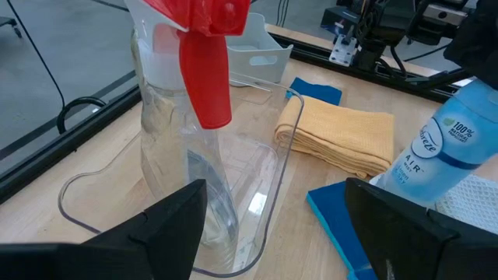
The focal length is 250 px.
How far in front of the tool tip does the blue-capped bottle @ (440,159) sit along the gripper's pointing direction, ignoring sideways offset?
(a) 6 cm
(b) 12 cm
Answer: b
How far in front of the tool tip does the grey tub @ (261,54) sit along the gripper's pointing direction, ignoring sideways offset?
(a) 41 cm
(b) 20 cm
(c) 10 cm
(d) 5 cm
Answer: a
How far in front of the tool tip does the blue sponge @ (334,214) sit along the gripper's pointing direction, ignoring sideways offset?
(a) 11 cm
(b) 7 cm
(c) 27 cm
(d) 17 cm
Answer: d
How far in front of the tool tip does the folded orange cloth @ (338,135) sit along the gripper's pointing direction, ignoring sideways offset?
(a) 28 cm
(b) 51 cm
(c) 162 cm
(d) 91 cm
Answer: a
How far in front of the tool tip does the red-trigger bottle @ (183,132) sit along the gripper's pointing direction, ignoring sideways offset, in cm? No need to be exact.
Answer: 3 cm.
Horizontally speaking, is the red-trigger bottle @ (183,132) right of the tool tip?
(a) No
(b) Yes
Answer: a
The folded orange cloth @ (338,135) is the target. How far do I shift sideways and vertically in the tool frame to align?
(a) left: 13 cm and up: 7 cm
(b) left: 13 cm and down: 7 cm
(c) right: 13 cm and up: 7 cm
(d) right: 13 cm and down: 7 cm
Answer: d
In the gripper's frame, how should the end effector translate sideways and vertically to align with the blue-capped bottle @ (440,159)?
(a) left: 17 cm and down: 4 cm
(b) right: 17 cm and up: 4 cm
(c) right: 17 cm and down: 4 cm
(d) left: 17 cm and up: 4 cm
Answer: c
